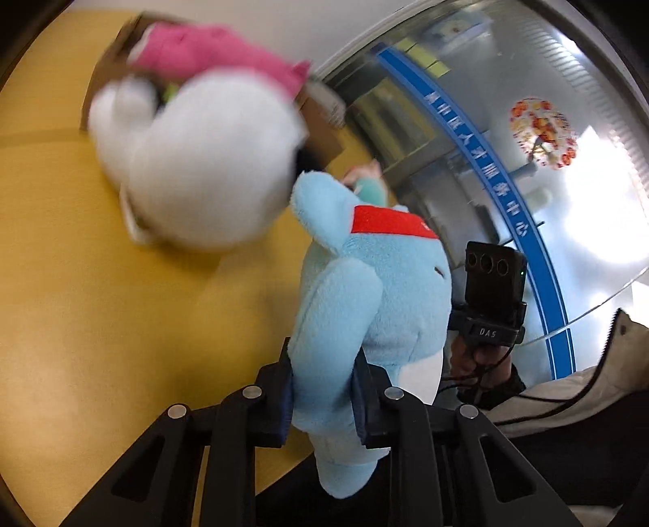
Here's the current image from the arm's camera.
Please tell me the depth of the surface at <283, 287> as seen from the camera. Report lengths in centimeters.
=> 27.6cm.
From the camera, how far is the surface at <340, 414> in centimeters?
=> 10.1cm.
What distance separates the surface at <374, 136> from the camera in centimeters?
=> 93.4cm.
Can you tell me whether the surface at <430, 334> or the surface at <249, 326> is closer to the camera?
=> The surface at <430, 334>.
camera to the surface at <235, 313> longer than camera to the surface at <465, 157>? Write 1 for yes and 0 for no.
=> 0
